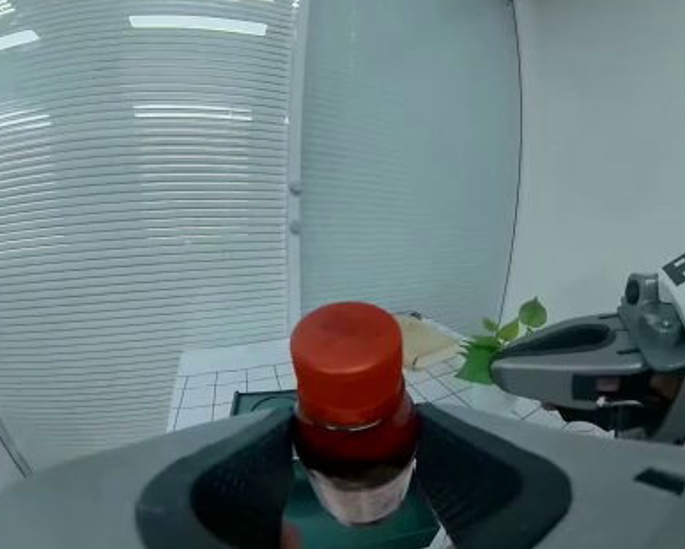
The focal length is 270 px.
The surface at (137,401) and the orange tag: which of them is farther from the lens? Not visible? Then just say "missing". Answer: missing
Give the depth of the surface at (431,119) relative to the camera. Round it. Spell it out. Answer: eighty-four centimetres
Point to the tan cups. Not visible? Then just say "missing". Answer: missing
The surface at (406,409) is how far from the camera? Round it. Spell it out. Answer: ten centimetres
closer one? the surface at (531,305) / the small bottle
Not visible? Then just say "missing". Answer: the small bottle
